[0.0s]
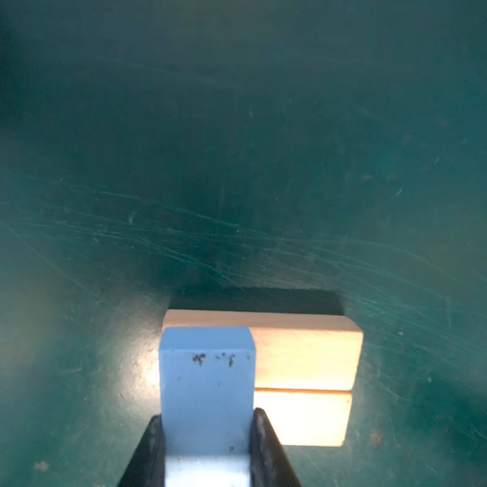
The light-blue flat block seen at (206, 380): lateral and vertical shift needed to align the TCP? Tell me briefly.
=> 0.2 cm right and 2.4 cm up, roughly.
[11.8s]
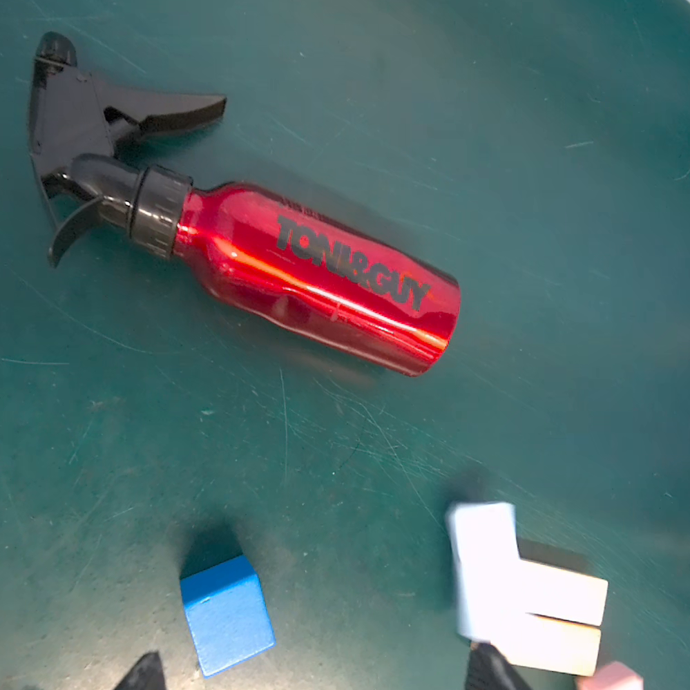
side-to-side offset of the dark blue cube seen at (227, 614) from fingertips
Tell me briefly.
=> 3.2 cm left, approximately.
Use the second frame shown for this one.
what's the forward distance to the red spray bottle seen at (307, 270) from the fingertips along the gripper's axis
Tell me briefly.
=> Approximately 11.8 cm.
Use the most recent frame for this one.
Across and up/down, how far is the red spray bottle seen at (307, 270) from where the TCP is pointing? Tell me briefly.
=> Shift 0.1 cm left and 4.9 cm up.
